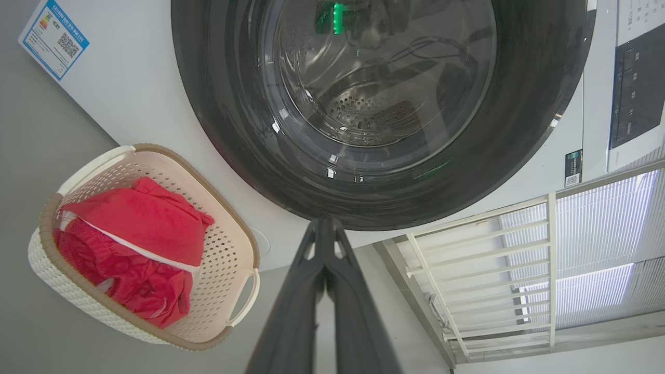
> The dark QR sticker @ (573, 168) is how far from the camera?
Approx. 38.6 cm.
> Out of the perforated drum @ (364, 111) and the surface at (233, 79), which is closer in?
The surface at (233, 79).
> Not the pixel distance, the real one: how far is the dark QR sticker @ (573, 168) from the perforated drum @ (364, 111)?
Approx. 33.9 cm.
